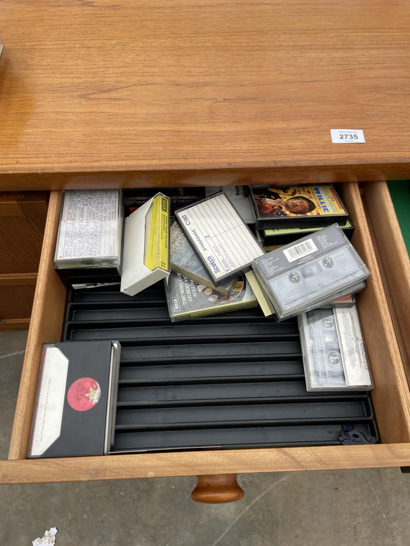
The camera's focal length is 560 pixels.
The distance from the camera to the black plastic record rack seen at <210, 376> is 60.0 centimeters.
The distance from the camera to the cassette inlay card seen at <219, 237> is 62.4 centimeters.
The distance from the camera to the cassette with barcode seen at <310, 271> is 60.5 centimeters.
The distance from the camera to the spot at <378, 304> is 57.9 centimeters.
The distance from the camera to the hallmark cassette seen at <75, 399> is 55.1 centimeters.
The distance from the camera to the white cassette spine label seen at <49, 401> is 54.9 centimeters.
